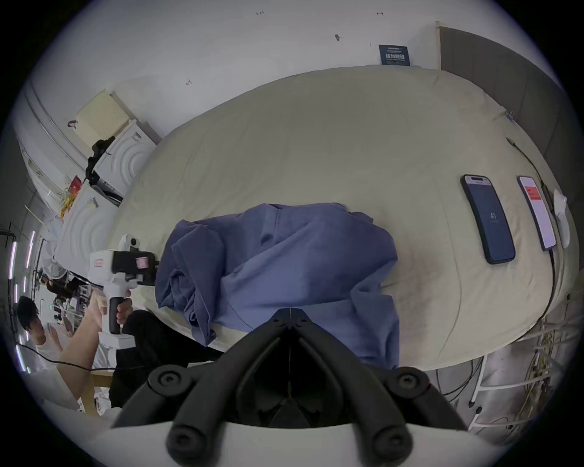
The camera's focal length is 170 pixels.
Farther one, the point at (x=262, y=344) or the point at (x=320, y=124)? the point at (x=320, y=124)
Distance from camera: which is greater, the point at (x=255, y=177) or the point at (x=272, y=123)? the point at (x=272, y=123)
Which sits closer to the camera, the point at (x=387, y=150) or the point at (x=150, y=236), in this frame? the point at (x=387, y=150)
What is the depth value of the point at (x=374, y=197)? 223 mm
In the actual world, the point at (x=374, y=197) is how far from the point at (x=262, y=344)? 226 mm
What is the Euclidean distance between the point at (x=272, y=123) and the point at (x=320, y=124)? 142 mm
